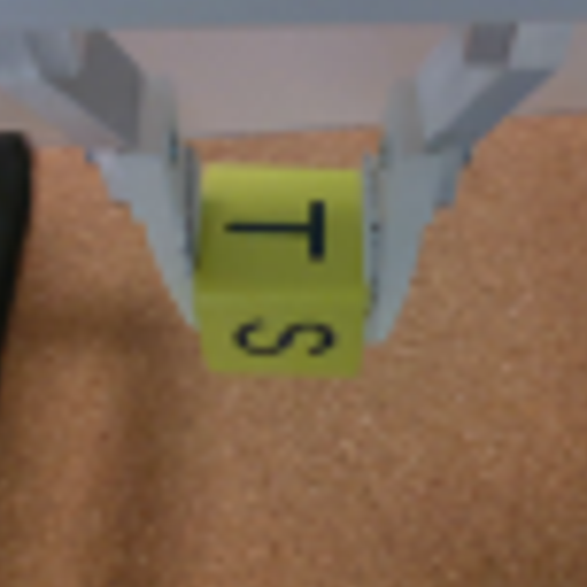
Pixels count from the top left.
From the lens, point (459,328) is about 491 mm away.
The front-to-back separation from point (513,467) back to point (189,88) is 137 mm.
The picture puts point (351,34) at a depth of 553 mm.
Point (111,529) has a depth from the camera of 428 mm.
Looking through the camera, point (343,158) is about 577 mm away.
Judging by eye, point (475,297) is 503 mm from the camera.
